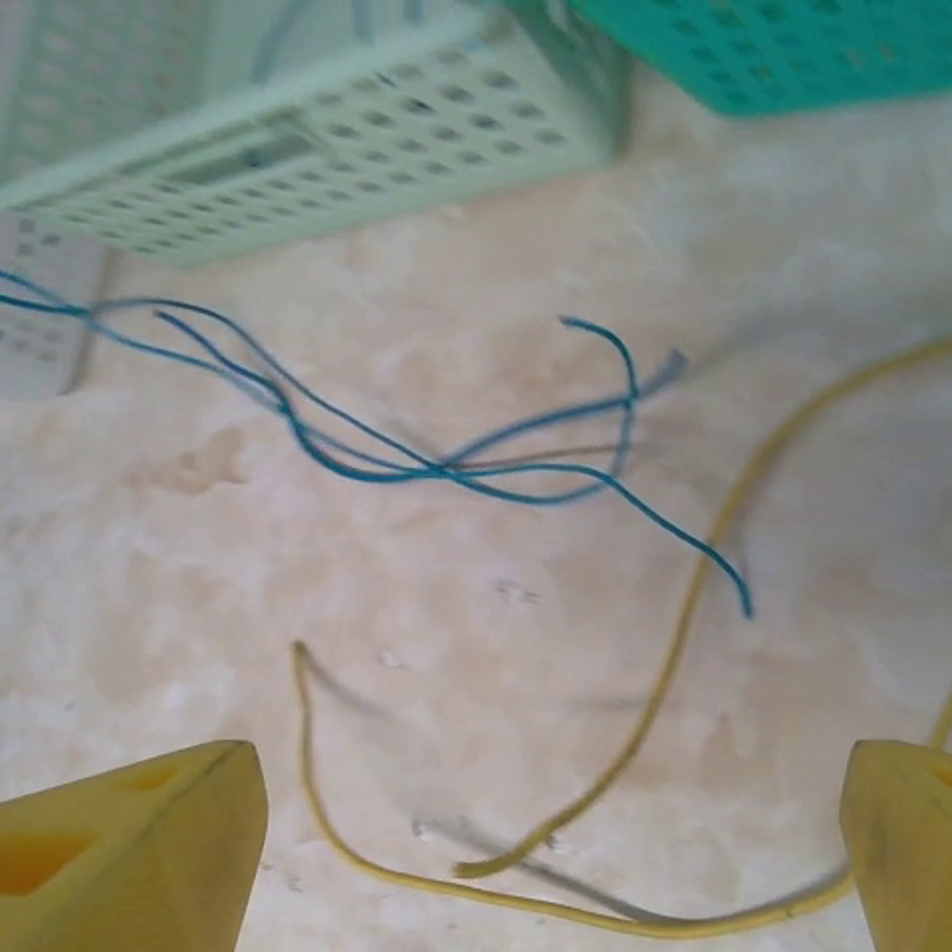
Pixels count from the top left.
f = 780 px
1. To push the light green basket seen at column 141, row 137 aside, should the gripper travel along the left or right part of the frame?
left
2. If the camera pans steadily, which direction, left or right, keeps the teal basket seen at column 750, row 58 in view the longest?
right
